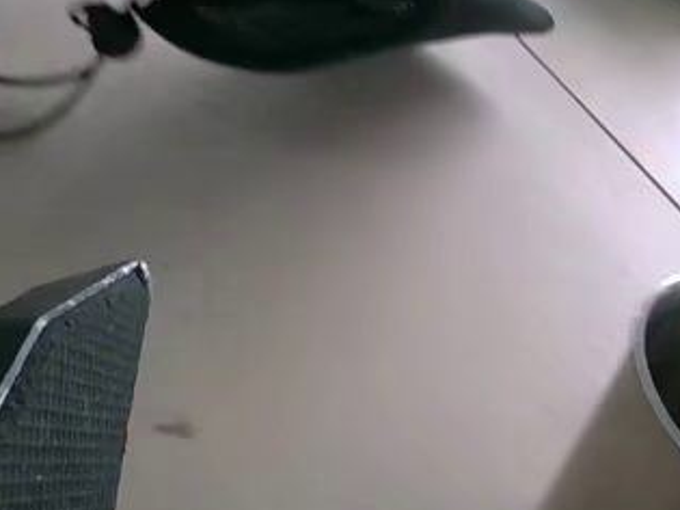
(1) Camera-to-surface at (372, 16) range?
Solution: Around 11.1in.
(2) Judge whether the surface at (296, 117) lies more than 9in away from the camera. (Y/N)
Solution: Y.
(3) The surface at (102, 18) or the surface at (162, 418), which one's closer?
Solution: The surface at (162, 418).
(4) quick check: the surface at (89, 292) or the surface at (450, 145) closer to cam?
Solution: The surface at (89, 292).
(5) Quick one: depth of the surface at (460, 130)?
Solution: Around 12.9in.
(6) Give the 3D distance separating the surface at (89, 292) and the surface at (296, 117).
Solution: Around 8.8in.
